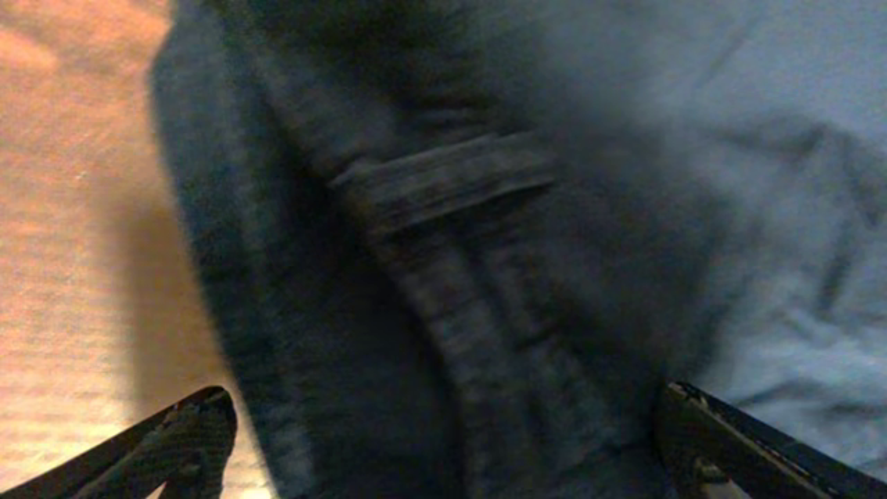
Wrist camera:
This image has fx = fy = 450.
### what's the side-to-side gap from the fingers to the garment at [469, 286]
I need it in centimetres. Tell me briefly.
About 0.7 centimetres to the right, I think.

### If the hand keeps moving straight where it points, how far until the fingertips are level with the garment in centimetres? Tell me briefly.
3.4 centimetres in the pointing direction.

### Tell me whether the garment is above or below the gripper axis in the wrist view, and how far. I need it in centimetres. Answer in a sentence.
Go 1.0 centimetres up.

